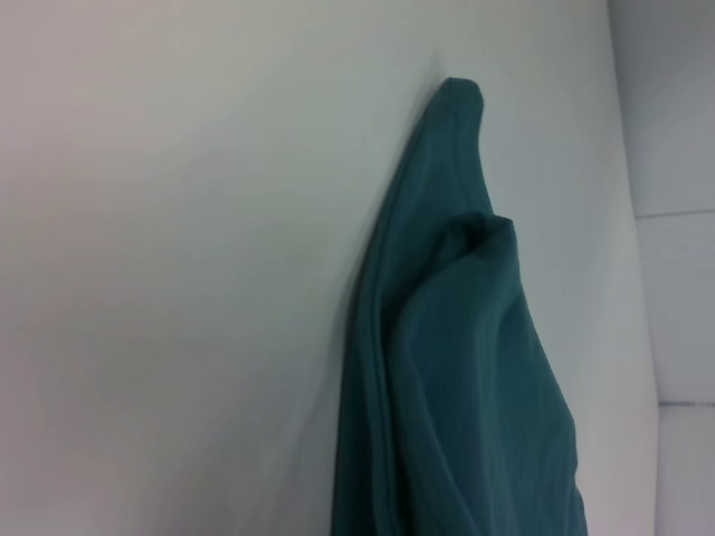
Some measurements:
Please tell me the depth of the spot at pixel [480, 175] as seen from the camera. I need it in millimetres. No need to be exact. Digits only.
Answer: 298
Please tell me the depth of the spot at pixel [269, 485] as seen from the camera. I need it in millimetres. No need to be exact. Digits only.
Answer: 165
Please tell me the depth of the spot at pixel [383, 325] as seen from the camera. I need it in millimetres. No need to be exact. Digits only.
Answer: 215
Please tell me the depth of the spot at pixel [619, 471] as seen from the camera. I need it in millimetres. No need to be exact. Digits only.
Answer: 707
